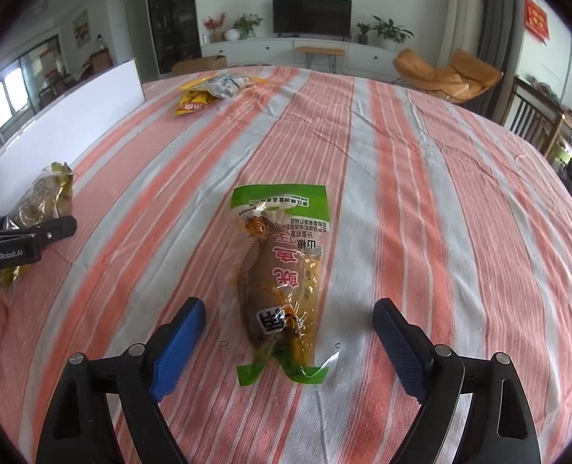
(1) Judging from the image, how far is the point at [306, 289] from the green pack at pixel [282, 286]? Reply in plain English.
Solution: My estimate is 13 millimeters.
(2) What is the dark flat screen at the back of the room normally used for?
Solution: It is normally used for watching programmes and videos.
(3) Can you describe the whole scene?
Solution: A black two-fingered gripper reaches over a surface covered in red and white striped cloth, with a clear, green-ended packet lying in front of it. Another packet with yellow on it lies farther back, and a further one is by a dark gripper at the left edge near a white box-like object. Behind is a room with a white cabinet, a dark screen, potted plants and a tan chair.
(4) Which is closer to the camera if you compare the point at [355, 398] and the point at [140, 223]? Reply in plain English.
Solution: The point at [355, 398], by the look of it.
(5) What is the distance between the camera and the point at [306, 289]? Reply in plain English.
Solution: Close to 108 millimeters.
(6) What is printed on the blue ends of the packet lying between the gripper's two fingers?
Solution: The ends of that packet are green, not blue.
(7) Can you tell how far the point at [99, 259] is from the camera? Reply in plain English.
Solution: 141 millimeters.
